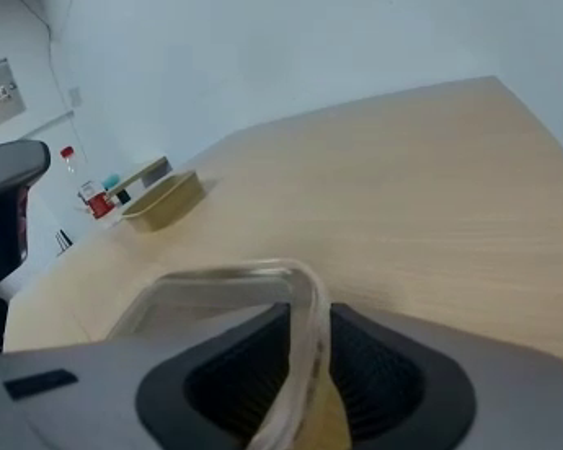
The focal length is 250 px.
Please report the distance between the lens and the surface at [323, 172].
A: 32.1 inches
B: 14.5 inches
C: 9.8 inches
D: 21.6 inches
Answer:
B
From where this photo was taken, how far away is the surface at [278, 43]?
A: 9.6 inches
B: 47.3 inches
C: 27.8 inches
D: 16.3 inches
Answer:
C
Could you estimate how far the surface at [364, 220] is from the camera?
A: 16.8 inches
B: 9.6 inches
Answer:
B
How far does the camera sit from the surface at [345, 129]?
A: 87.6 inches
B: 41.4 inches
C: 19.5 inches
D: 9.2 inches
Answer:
C
